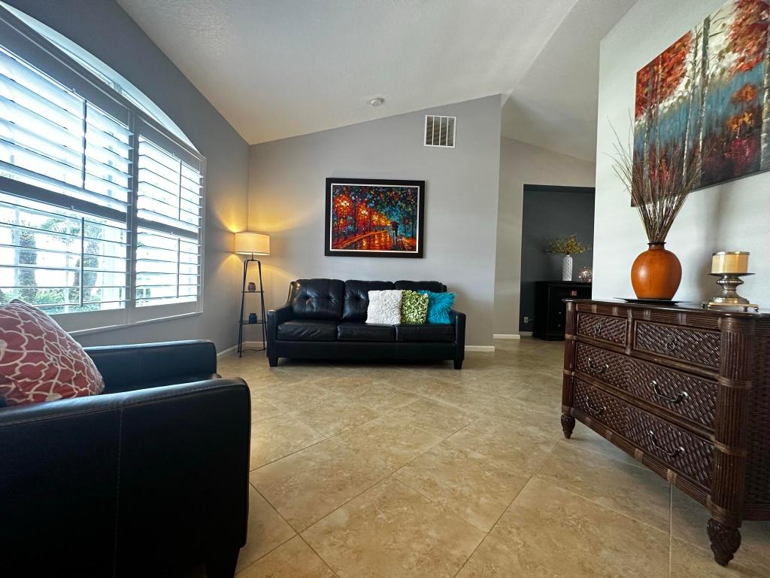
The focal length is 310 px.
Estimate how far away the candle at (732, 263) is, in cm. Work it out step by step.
Opposite edges: (711, 263), (748, 263)
Actual size: about 14.4 cm
Apparent size = 748 - 711 = 37 px
Distance = focal length * actual size / apparent size = 310 * 14.4 / 37 = 120.6 cm
